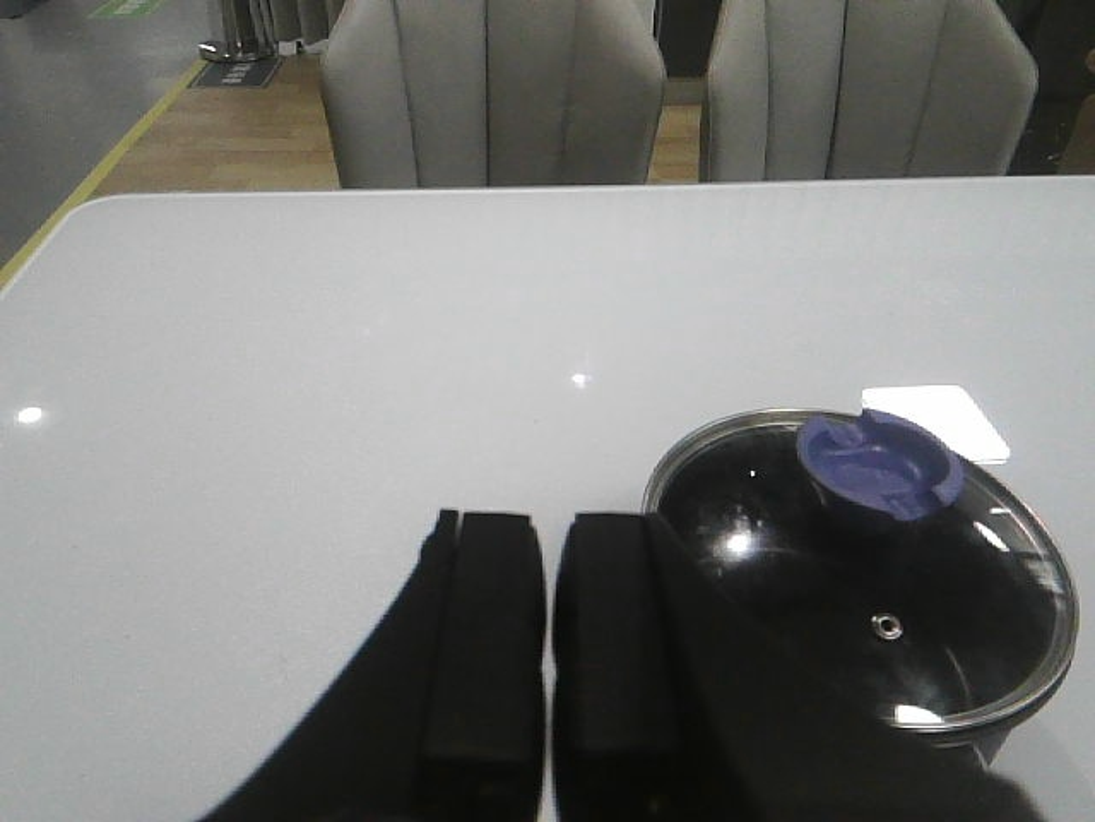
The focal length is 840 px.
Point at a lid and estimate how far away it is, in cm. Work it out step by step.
Location: (936, 615)
Edge pixels: (723, 420), (1048, 695)
Apparent size = √((1048 - 723)² + (695 - 420)²) = 426 px
Actual size ≈ 17.2 cm
Depth = focal length × actual size / apparent size = 840 × 17.2 / 426 = 33.9 cm
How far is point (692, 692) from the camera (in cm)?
7.7
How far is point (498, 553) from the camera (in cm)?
10.2
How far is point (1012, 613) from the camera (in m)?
0.324
